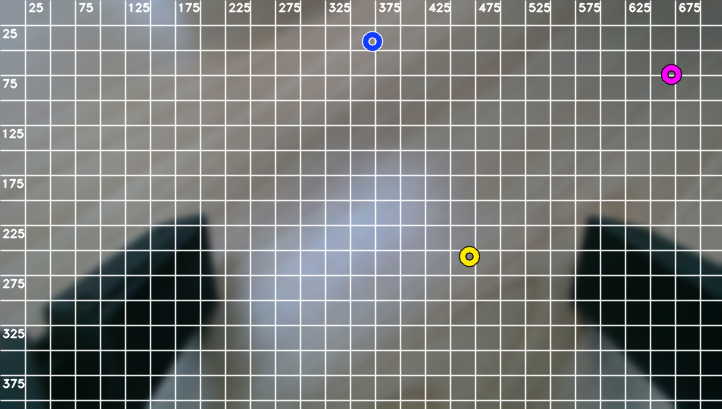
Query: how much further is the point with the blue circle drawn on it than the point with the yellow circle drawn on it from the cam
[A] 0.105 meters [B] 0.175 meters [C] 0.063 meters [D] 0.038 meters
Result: D
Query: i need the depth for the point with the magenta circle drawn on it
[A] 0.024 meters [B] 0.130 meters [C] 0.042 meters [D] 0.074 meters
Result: B
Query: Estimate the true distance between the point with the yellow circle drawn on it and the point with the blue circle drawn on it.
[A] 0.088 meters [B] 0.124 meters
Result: A
